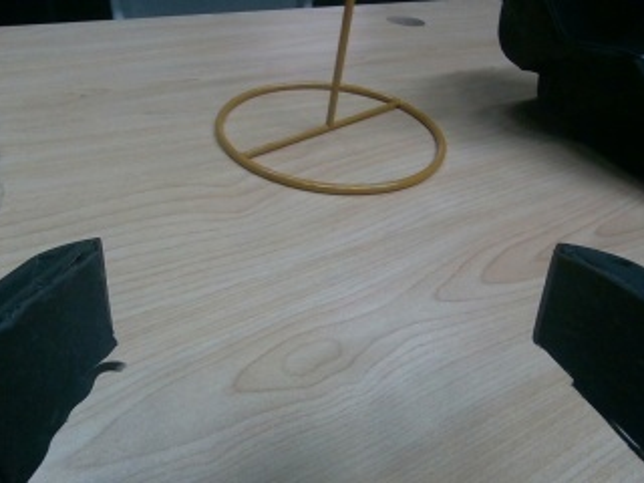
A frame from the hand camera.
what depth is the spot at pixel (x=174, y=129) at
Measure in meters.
Its depth is about 0.293 meters.
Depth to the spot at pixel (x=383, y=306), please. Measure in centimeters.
The camera is 19.2 centimeters from the spot at pixel (x=383, y=306).
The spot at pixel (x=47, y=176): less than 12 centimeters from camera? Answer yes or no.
no
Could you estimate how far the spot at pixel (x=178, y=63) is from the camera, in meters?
Depth: 0.391 meters.
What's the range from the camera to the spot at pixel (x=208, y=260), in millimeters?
Somewhere near 200 millimeters.
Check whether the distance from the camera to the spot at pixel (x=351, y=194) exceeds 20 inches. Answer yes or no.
no
